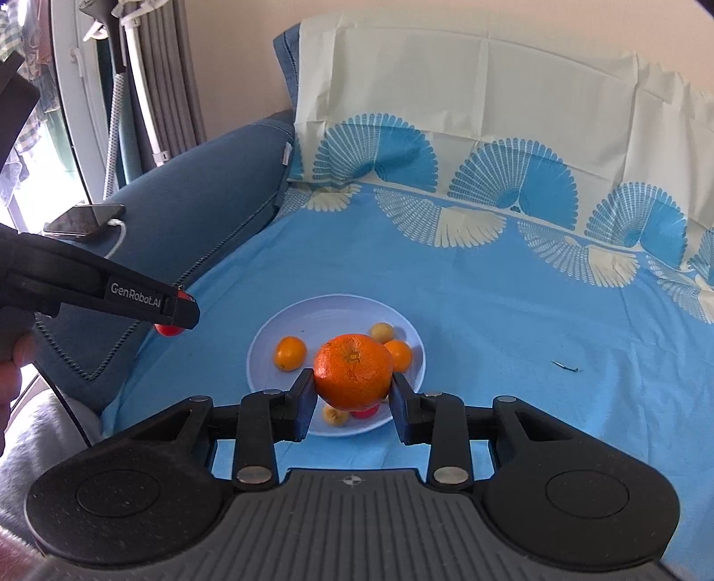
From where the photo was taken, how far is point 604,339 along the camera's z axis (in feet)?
1.24

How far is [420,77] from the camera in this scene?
1.731 feet

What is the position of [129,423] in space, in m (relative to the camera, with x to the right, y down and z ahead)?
(-0.268, 0.147, 0.313)

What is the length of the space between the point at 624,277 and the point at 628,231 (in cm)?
13.0

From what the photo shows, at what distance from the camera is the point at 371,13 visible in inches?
19.32

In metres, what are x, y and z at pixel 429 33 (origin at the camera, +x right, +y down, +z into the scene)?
(0.143, -0.506, 0.477)

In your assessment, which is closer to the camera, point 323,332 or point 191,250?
point 323,332

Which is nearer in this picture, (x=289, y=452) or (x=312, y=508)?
(x=312, y=508)

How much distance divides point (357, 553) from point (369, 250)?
1.685ft

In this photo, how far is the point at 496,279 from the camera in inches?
18.89

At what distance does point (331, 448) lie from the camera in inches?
11.90

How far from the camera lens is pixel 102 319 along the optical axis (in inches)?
12.79

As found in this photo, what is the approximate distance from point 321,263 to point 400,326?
183 mm

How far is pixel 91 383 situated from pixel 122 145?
722 mm

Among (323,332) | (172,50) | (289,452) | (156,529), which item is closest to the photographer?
(156,529)

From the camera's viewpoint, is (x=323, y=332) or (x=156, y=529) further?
(x=323, y=332)

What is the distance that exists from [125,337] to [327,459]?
30.1 cm

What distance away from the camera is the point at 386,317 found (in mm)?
412

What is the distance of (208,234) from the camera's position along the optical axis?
492 millimetres

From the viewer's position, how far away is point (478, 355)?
38.1 centimetres

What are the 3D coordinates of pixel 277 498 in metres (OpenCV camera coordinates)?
(-0.014, 0.035, 0.051)

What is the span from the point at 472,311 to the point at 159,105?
0.99m

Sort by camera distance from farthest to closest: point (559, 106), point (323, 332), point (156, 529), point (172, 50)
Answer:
point (172, 50) → point (559, 106) → point (323, 332) → point (156, 529)
